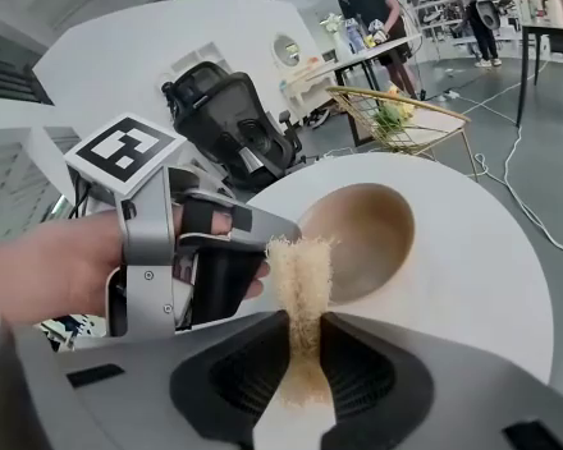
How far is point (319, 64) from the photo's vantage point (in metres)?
2.770

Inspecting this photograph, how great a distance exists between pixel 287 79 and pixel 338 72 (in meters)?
2.001

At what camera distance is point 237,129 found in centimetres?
107.9

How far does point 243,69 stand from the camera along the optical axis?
7.936ft

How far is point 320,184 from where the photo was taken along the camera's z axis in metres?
0.314

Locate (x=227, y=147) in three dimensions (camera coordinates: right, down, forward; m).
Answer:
(-0.344, -0.475, 1.141)

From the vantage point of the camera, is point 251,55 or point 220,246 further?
point 251,55

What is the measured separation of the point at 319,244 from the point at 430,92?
9.125ft

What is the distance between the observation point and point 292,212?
0.312 m

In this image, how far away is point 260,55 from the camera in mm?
2418

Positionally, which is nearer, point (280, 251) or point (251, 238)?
point (280, 251)

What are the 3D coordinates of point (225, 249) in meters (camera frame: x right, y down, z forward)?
(-0.038, 0.017, 0.130)

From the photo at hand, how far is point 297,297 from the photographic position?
103 millimetres

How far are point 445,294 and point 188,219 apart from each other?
19.9 cm

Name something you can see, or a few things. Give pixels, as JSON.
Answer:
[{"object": "bowl", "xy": [370, 233]}]

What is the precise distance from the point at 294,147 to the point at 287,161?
17.6 cm

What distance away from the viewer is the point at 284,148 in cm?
117.7

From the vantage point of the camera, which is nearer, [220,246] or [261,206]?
[220,246]
